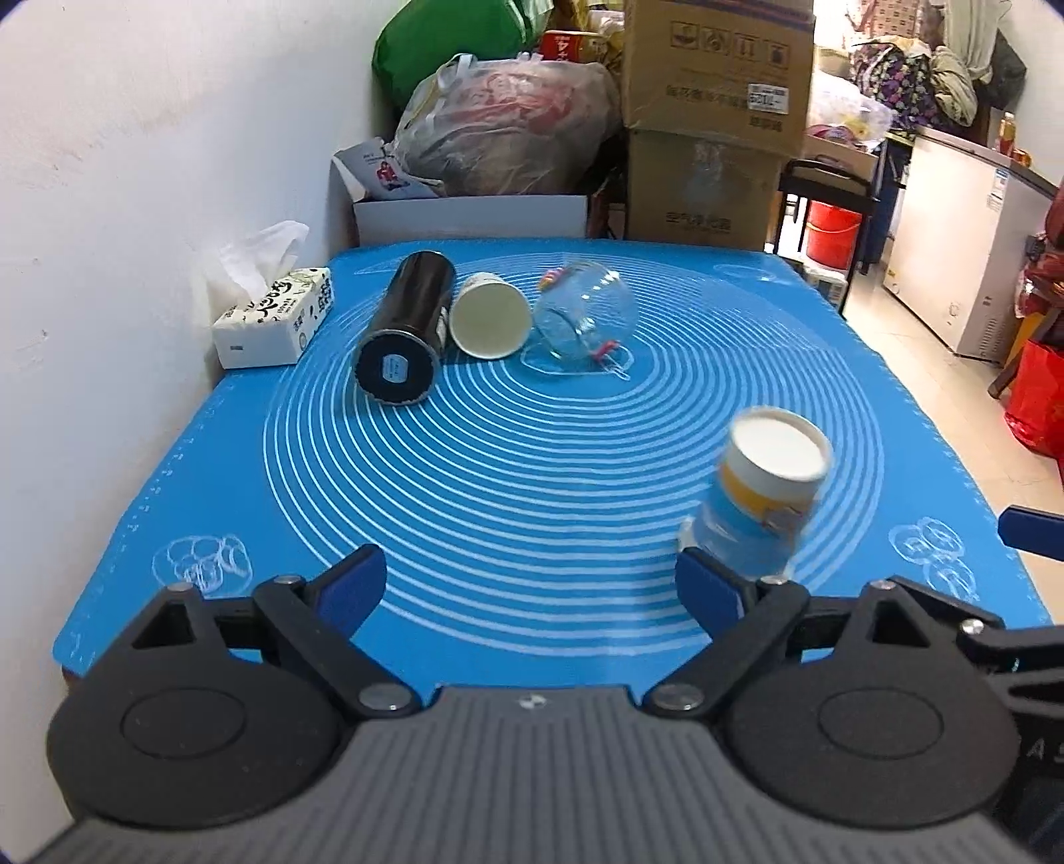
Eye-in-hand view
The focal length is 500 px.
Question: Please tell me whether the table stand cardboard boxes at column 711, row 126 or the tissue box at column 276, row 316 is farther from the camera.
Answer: The table stand cardboard boxes

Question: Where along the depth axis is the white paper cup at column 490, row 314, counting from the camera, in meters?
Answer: 0.410 m

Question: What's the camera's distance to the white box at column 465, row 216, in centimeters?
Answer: 68.7 cm

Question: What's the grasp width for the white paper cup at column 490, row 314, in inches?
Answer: 2.8 in

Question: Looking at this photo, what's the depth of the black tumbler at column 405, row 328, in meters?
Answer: 0.347 m

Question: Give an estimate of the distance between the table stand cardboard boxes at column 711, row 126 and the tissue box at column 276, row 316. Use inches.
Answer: 23.3 in

